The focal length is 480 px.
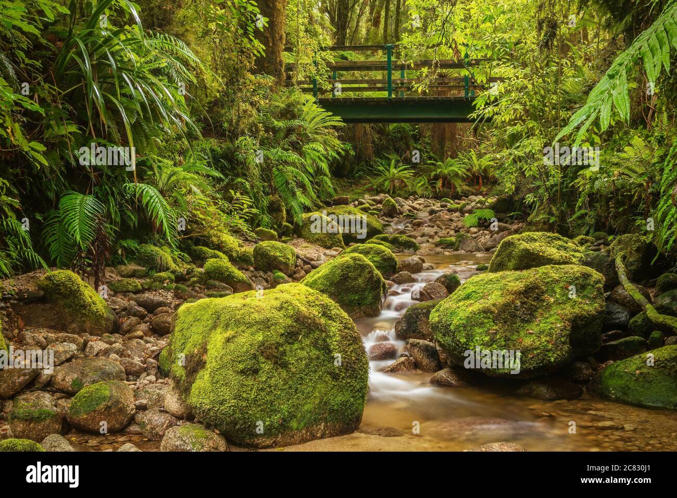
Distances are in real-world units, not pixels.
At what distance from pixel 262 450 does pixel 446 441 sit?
1.33 meters

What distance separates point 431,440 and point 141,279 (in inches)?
148

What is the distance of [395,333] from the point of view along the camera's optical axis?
570cm

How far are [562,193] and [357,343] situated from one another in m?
6.13

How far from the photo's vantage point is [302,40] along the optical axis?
523 inches

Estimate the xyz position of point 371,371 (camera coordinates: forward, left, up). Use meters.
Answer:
(4.84, -0.33, -1.23)

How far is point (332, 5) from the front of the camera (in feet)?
71.4

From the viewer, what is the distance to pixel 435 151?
18469mm

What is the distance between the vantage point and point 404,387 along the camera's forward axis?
4.48m

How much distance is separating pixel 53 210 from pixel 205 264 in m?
2.00

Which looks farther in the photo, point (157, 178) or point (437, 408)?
point (157, 178)

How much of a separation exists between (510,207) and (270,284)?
7.72 meters

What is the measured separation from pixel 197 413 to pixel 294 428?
0.63 metres

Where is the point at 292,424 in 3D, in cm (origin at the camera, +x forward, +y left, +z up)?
(312, 30, -114)

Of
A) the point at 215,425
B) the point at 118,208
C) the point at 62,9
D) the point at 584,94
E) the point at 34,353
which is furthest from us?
the point at 584,94

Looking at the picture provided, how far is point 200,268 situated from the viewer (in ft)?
21.7

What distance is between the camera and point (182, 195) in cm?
649

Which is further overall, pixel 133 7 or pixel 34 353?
pixel 133 7

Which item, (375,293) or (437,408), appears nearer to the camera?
(437,408)

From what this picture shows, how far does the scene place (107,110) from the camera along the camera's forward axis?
16.7ft

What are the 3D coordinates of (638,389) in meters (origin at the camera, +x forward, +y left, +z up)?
(3.74, -2.34, -1.10)

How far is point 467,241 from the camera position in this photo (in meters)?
10.6

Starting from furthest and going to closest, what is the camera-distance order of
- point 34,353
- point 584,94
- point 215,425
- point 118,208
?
1. point 584,94
2. point 118,208
3. point 34,353
4. point 215,425
